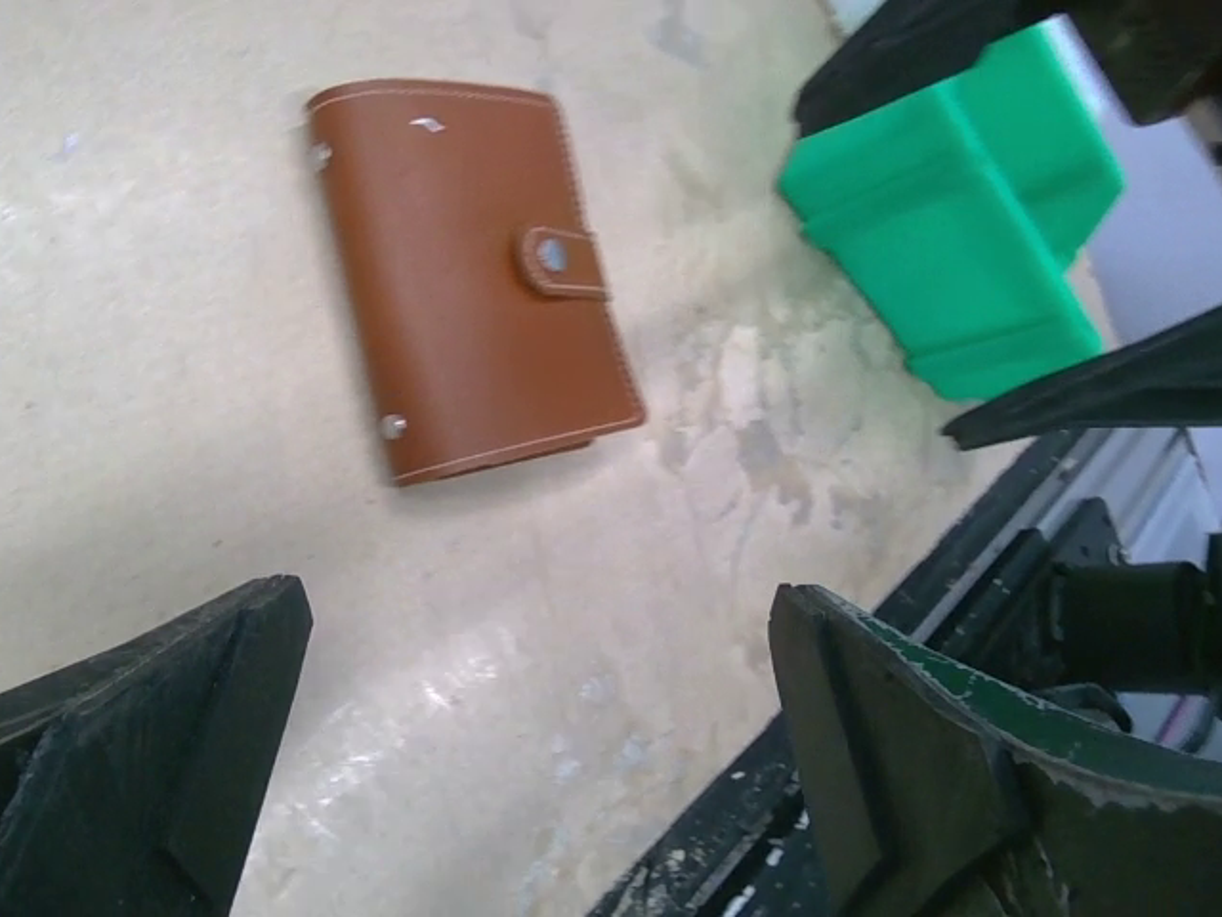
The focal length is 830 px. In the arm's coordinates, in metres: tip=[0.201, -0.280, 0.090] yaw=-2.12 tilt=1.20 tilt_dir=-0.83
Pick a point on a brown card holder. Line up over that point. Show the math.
Brown card holder: at (503, 383)
Going straight down, the gripper lands at: (363, 625)
Offset right in the picture ≈ 0.024 m
Offset up in the picture ≈ 0.063 m
Picture right, in the arm's axes = (cos(yaw), sin(yaw)) = (cos(-2.12), sin(-2.12)) = (-0.522, -0.853)
Picture up, in the arm's axes = (-sin(yaw), cos(yaw)) = (0.853, -0.522)
Move = offset right · picture right + offset up · picture up = 0.024 · (-0.522, -0.853) + 0.063 · (0.853, -0.522) = (0.041, -0.053) m
New position = tip + move = (0.201, -0.280) + (0.041, -0.053) = (0.242, -0.333) m
Distance to move = √(0.041² + (-0.053)²) = 0.067 m
Lined up before the move (within 0.02 m)? 0.067 ≥ 0.02, so no
